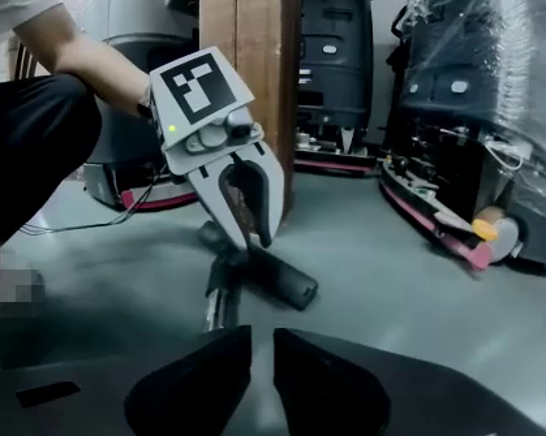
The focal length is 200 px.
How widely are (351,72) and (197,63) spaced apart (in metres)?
0.825

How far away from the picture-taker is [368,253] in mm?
395

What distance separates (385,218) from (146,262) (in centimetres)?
62.5

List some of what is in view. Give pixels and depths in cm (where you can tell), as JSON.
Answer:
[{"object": "black floor nozzle", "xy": [278, 275], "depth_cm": 28.1}, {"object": "plastic-wrapped machine", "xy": [506, 77]}]

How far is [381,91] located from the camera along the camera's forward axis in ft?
3.773

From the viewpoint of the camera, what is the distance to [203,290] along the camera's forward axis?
28.9 cm

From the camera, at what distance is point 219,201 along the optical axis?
0.616ft

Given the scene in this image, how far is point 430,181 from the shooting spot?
525 mm

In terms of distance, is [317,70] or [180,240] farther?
[317,70]

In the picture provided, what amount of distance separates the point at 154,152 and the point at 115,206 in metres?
0.236

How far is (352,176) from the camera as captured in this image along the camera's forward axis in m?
0.924

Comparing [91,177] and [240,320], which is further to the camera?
[91,177]

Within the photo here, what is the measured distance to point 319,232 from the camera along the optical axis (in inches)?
18.08

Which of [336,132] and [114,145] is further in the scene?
[336,132]

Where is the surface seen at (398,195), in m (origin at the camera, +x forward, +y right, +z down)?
(0.573, 0.397, -0.074)

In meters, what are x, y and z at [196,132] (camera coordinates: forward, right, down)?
(0.175, -0.073, -0.084)

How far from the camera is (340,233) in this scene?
460 millimetres

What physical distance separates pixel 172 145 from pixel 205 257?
257 mm
